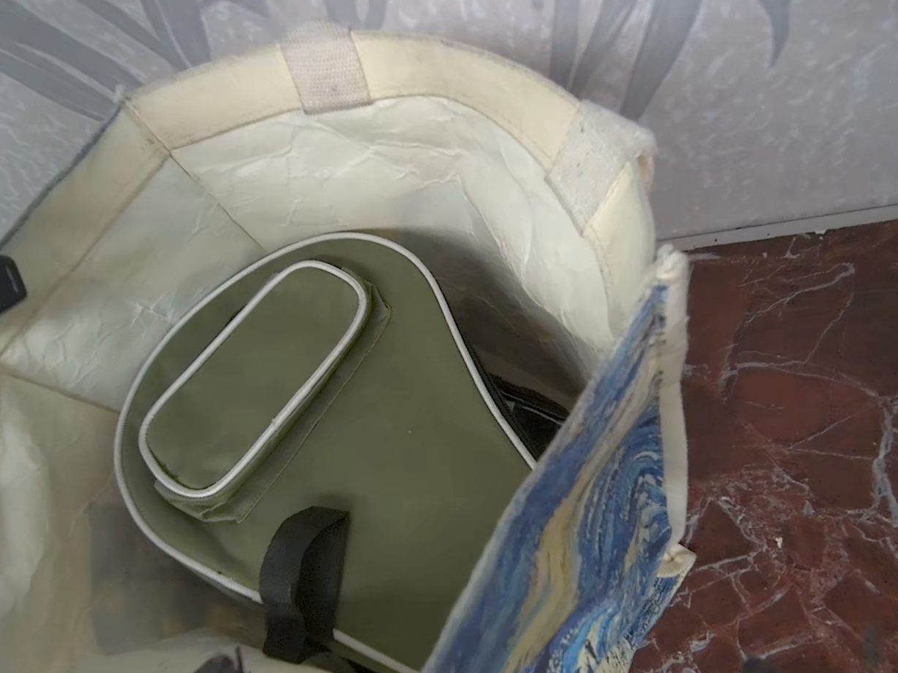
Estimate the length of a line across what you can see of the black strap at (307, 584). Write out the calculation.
Actual size ≈ 3.6 cm
Edges: (259, 578), (340, 589)
Size in pixels = √((340 - 259)² + (589 - 578)²) = 82 px
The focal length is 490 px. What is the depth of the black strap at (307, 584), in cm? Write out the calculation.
Distance = focal length · actual size / size in pixels = 490 · 3.6 / 82 = 21.5 cm
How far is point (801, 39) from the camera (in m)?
0.32
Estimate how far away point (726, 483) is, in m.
0.35
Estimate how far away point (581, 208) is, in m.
0.20
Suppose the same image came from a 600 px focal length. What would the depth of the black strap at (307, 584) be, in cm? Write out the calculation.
Distance = focal length · actual size / size in pixels = 600 · 3.6 / 82 = 26.3 cm
